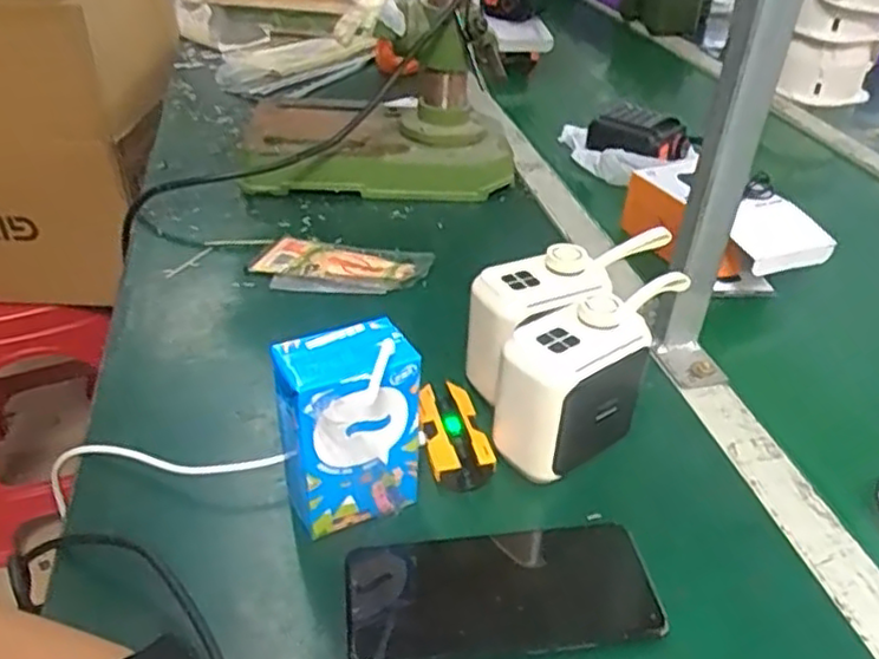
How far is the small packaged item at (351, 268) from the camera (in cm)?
64.9
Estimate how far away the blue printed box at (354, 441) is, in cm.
40.3
